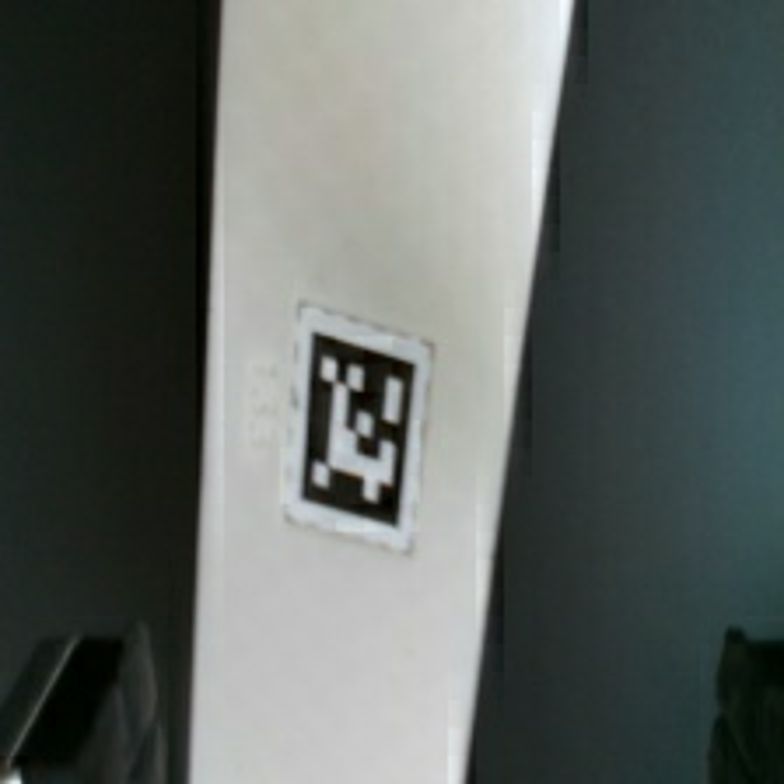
width across the black-and-white square tag: 2.4 centimeters.
